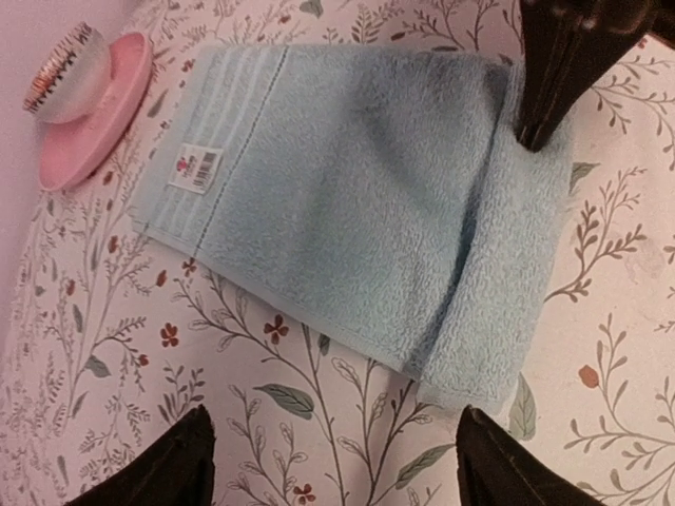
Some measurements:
The actual distance between the point at (236, 263) and the point at (303, 291) is close to four centimetres.
The point at (236, 263) appears at a camera distance of nineteen centimetres.
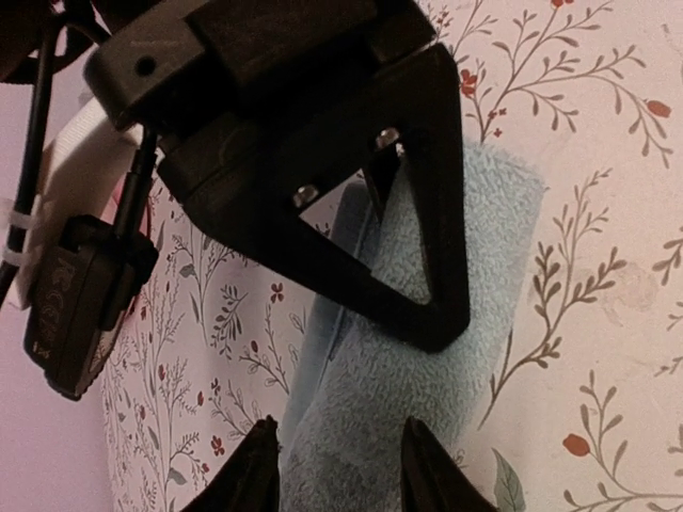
The actual distance between the point at (457, 195) and the point at (36, 198) is close to ten centimetres.
The point at (251, 396) appears at a camera distance of twenty-one centimetres.
